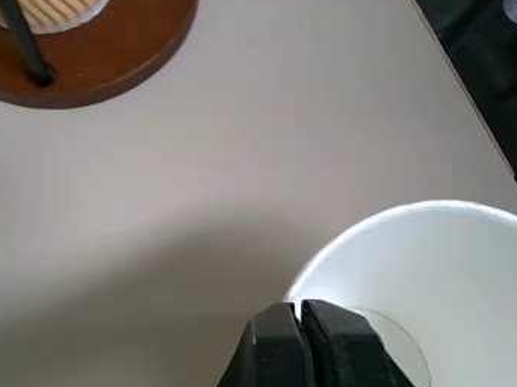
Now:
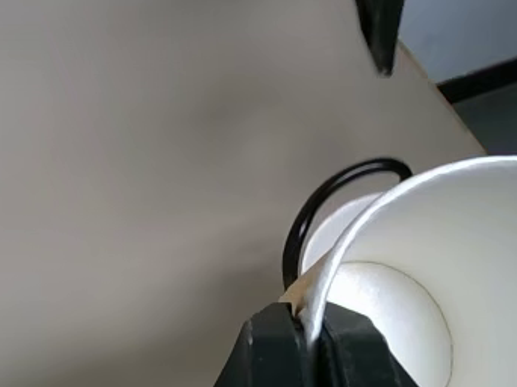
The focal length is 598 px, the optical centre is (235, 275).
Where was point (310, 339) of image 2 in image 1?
on the gripper
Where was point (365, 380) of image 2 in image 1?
on the gripper
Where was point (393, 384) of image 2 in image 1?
on the gripper
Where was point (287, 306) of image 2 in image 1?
on the gripper
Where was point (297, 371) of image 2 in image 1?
on the gripper
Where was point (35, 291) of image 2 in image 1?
out of view
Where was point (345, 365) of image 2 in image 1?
on the gripper
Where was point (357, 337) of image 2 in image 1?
on the gripper
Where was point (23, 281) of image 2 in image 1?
out of view
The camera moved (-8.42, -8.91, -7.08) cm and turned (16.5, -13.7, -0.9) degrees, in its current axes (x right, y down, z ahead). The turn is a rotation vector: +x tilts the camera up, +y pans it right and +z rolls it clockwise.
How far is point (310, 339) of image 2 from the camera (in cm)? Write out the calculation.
In image 1: it moves with the camera, so can't triangulate
Depth ≈ 8.0 cm
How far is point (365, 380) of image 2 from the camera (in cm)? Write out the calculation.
In image 1: it moves with the camera, so can't triangulate
Depth ≈ 6.9 cm
